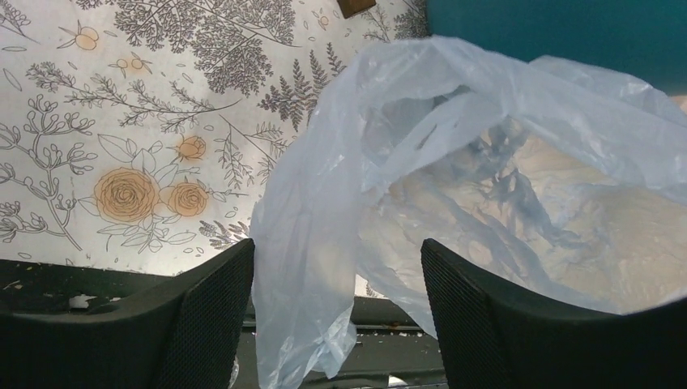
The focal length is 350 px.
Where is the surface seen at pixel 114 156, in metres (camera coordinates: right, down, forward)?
(-0.162, -0.029, 0.242)

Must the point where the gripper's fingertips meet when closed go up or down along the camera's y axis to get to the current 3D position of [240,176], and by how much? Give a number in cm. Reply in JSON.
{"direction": "up", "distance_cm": 3.7}

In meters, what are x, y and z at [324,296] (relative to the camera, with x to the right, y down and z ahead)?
(-0.009, 0.043, 0.155)

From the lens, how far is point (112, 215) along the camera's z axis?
0.802 feet

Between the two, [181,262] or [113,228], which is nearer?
[113,228]

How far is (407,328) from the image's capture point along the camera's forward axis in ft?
1.29

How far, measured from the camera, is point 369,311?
36.6 centimetres

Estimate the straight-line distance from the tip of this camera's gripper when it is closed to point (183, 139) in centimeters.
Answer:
17.7

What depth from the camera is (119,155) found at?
0.24m

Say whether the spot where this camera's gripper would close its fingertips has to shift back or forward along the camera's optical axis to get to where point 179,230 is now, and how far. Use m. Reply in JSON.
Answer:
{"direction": "forward", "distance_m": 0.118}

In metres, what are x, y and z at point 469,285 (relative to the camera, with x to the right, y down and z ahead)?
(0.034, 0.024, 0.095)

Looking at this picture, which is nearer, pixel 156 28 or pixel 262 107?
pixel 156 28

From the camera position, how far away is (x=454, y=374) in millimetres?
109

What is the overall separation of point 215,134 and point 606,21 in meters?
0.28

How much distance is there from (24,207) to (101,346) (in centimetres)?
23.7

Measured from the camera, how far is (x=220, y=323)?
0.11 meters

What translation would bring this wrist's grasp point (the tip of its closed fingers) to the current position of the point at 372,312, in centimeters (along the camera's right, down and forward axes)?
(3.1, 10.2, 21.9)

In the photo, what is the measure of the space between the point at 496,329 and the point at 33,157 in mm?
280

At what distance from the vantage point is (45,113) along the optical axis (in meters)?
0.22

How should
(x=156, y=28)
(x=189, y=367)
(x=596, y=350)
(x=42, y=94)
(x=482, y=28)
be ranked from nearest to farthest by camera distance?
(x=596, y=350)
(x=189, y=367)
(x=42, y=94)
(x=156, y=28)
(x=482, y=28)

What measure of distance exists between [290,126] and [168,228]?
0.13m

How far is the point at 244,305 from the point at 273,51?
0.23m

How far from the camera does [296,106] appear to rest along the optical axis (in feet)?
1.00

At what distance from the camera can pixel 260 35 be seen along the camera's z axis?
283mm

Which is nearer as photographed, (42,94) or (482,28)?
(42,94)

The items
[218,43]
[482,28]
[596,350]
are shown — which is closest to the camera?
[596,350]

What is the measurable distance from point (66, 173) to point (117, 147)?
3.5 cm
